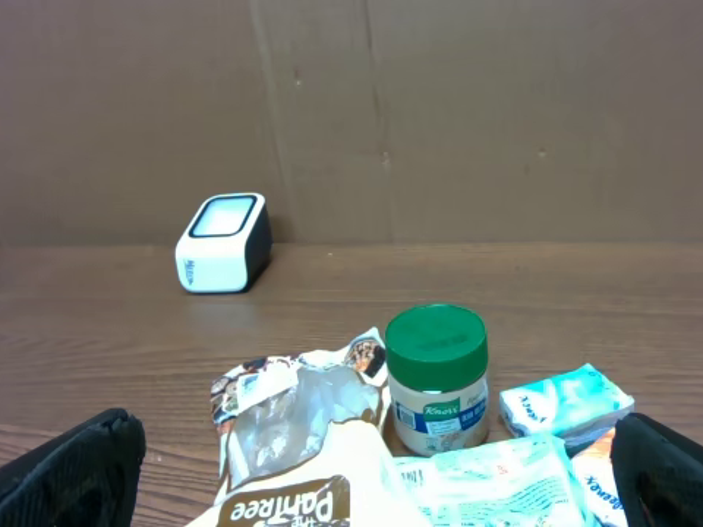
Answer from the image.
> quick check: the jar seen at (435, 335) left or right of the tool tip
right
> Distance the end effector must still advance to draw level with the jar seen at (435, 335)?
18.0 centimeters
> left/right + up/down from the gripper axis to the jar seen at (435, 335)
right: 2.9 centimeters; down: 9.5 centimeters
